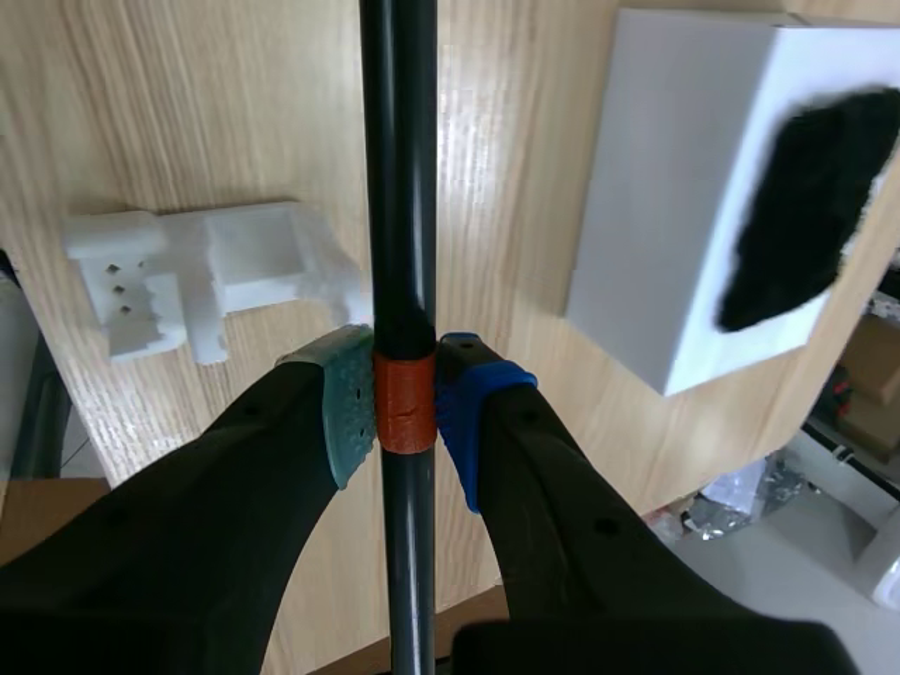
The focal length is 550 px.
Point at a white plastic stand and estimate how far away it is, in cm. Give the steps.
Position in the image: (213, 274)
Edge pixels: (88, 293), (361, 276)
Size in pixels = sqrt((361 - 88)^2 + (293 - 276)^2) = 274 px
Real size: about 9.1 cm
Distance from the camera = focal length * real size / size in pixels = 550 * 9.1 / 274 = 18.3 cm
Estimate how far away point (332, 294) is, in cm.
19.0
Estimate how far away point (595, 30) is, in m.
0.226
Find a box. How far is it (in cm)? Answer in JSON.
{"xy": [663, 213], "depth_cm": 22.8}
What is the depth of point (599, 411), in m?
0.387
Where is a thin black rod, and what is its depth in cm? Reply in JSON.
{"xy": [400, 169], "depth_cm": 8.9}
